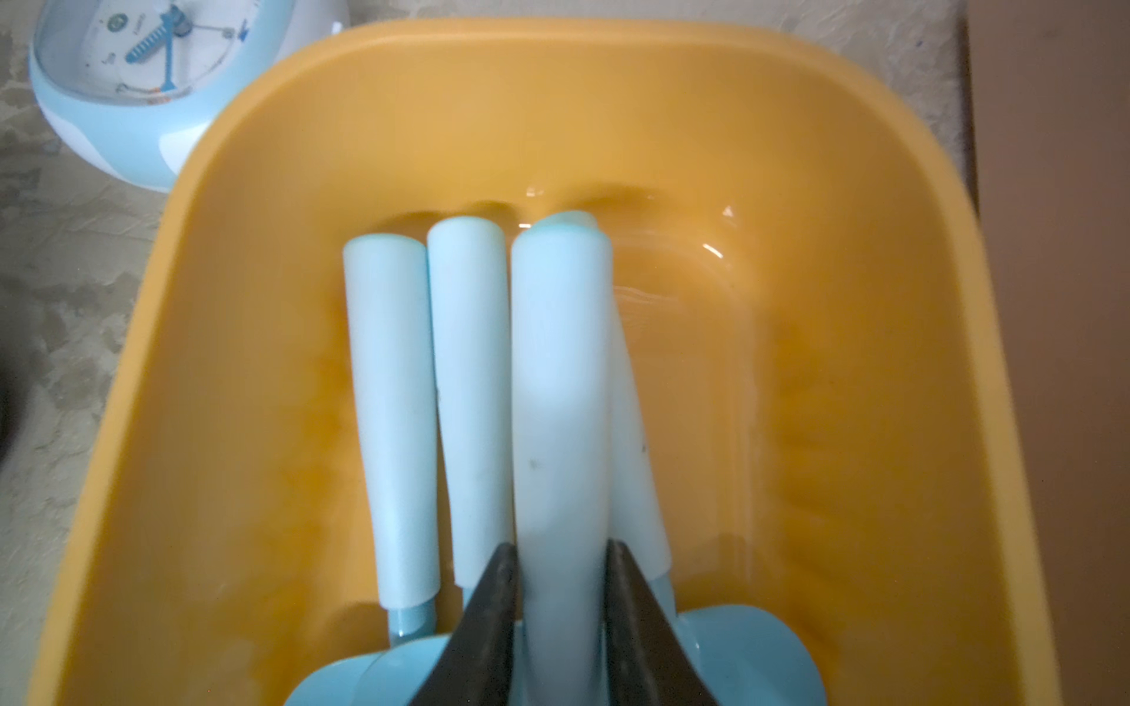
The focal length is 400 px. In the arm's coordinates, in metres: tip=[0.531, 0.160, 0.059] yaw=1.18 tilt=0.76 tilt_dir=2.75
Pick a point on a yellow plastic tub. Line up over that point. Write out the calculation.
Yellow plastic tub: pixel (771, 189)
Spot straight below the gripper: (561, 576)
Error right in the picture ≈ 0.061 m
Error up in the picture ≈ 0.096 m
Picture right, in the arm's axes = (cos(yaw), sin(yaw)) = (cos(1.18), sin(1.18)) = (0.381, 0.925)
Picture up, in the arm's axes = (-sin(yaw), cos(yaw)) = (-0.925, 0.381)
Move = error right × picture right + error up × picture up = 0.061 × (0.381, 0.925) + 0.096 × (-0.925, 0.381) = (-0.066, 0.093) m
Goal = tip + move = (0.531, 0.160) + (-0.066, 0.093) = (0.465, 0.253) m
Distance to move = √((-0.066)² + 0.093²) = 0.114 m
Lined up already (within 0.02 m)? 0.114 ≥ 0.02, so no
